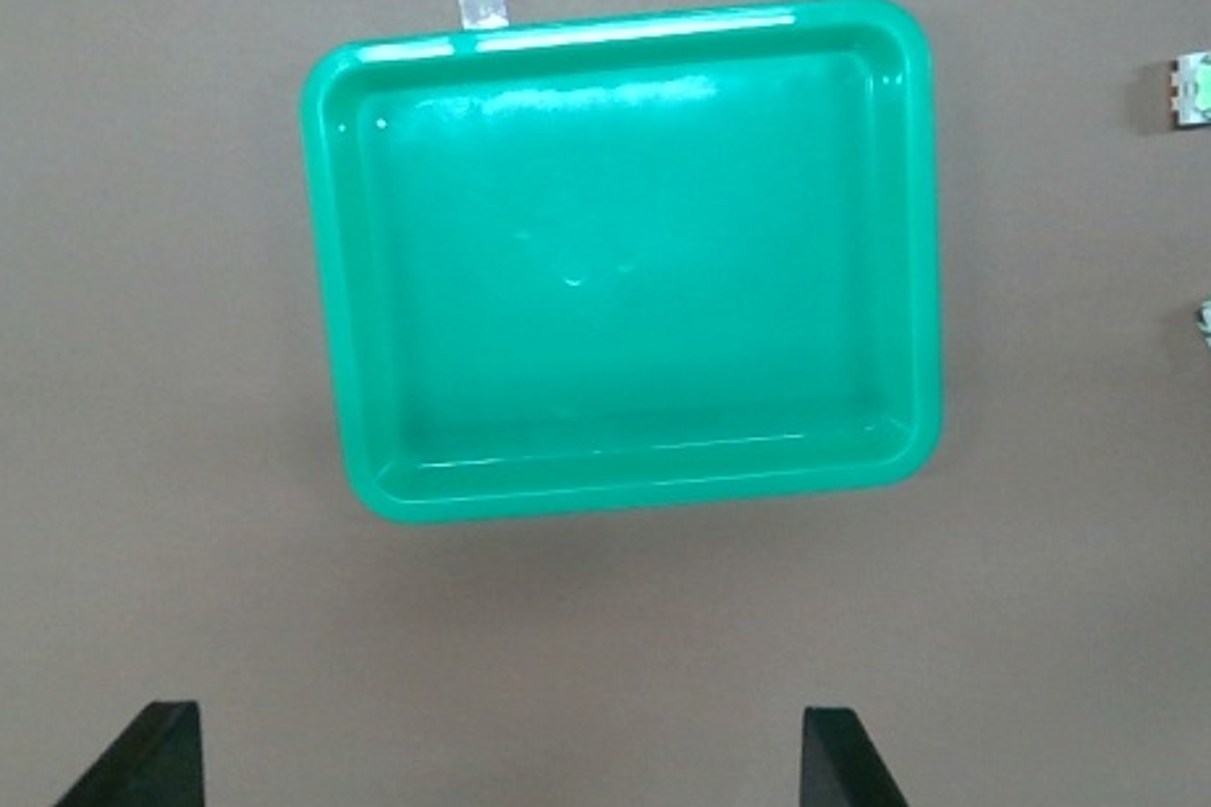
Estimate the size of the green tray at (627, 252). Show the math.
Actual size ≈ 32.7 cm
Opposite edges: (324, 288), (933, 235)
Size in the image = √((933 − 324)² + (288 − 235)²) = 611 px
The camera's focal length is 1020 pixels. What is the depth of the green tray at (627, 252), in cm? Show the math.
Depth = focal length × actual size / size in the image = 1020 × 32.7 / 611 = 54.6 cm
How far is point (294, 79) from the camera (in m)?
0.556
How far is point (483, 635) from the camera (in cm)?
61.0
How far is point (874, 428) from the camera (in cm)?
58.0
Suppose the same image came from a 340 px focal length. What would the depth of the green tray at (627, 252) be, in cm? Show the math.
Depth = focal length × actual size / size in the image = 340 × 32.7 / 611 = 18.2 cm
